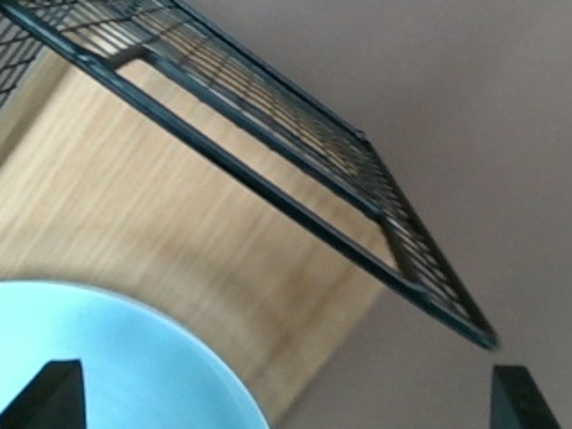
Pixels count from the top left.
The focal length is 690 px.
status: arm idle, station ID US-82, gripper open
Which of point (351,217) and the rack located at (210,102) is at the greater distance from the camera? Answer: It's point (351,217).
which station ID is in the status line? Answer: The station ID is US-82.
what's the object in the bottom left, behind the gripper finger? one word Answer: Plate
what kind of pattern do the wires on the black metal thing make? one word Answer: Grid
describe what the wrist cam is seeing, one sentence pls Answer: A black wire rack and a round light blue dish on a wood-grain surface, with dark gripper fingertips at the bottom edge.
